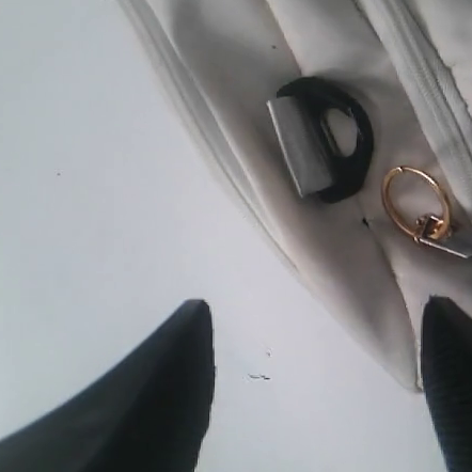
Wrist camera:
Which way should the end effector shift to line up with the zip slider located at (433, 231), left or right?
Right
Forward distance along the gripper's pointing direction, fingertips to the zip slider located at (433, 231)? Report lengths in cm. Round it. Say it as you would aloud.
Seven centimetres
